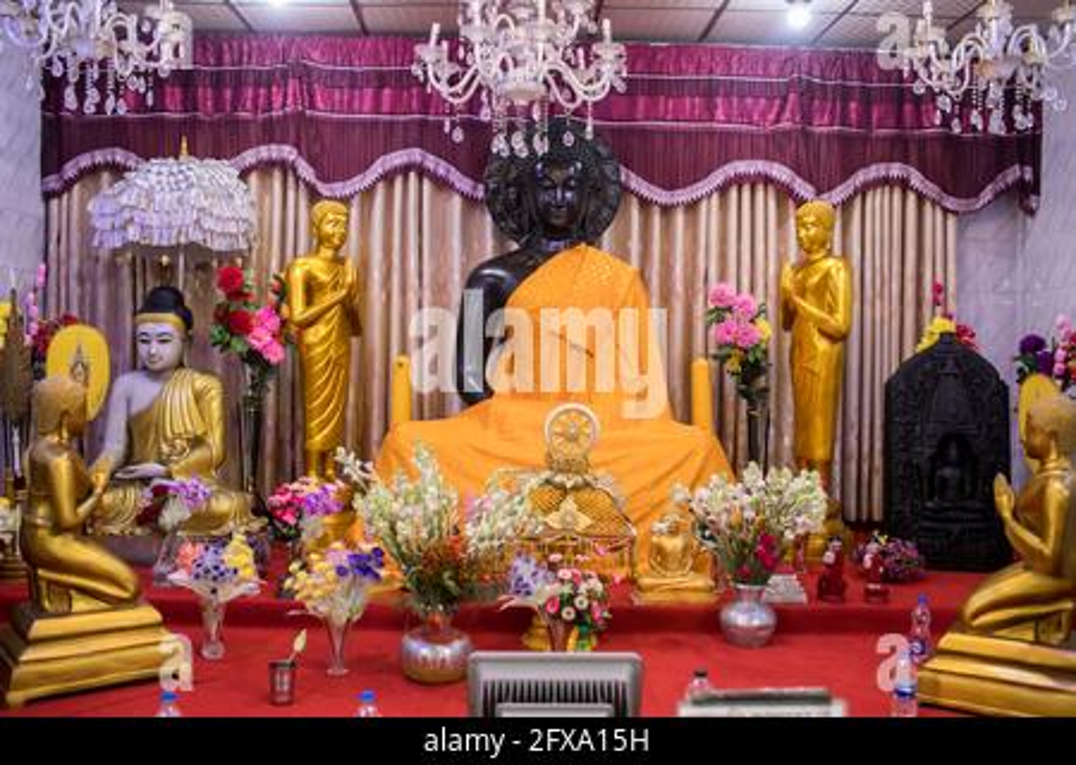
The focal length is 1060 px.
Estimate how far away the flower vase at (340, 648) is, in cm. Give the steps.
Edges: (338, 621), (335, 676)
Actual size ≈ 18.6 cm
Size in the image = sqrt((338 - 335)^2 + (676 - 621)^2) = 55 px
Depth = focal length * actual size / size in the image = 1060 * 18.6 / 55 = 358.5 cm
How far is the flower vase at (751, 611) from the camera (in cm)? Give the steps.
Edges: (748, 584), (748, 646)
Actual size ≈ 23.4 cm
Size in the image = 646 - 584 = 62 px
Depth = focal length * actual size / size in the image = 1060 * 23.4 / 62 = 400.1 cm
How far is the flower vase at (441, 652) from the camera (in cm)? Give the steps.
Edges: (436, 610), (436, 685)
Actual size ≈ 24.4 cm
Size in the image = 685 - 610 = 75 px
Depth = focal length * actual size / size in the image = 1060 * 24.4 / 75 = 344.9 cm
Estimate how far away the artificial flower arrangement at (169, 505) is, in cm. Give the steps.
Edges: (144, 494), (212, 494)
Actual size ≈ 28.3 cm
Size in the image = 212 - 144 = 68 px
Depth = focal length * actual size / size in the image = 1060 * 28.3 / 68 = 441.1 cm
